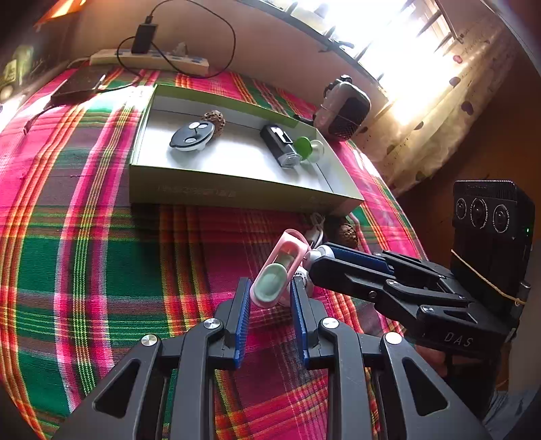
The estimated depth of the spot at pixel x=413, y=285 from the camera is 13 centimeters.
The 3D distance between the spot at pixel x=413, y=285 and the spot at pixel x=314, y=213 comes to 12 centimeters.
The spot at pixel x=439, y=190 and the spot at pixel x=130, y=301 are 113 centimeters apart.
